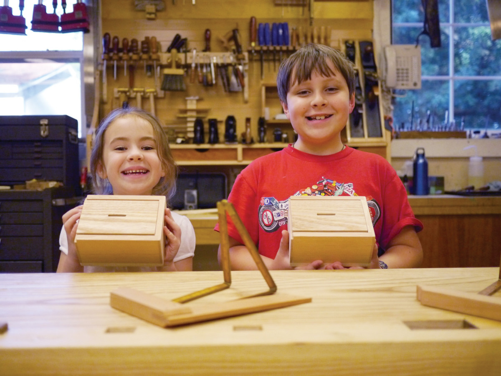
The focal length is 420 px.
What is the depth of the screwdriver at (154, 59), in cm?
327.0
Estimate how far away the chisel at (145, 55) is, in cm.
327.0
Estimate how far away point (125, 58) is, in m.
3.258
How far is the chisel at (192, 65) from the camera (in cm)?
326.4
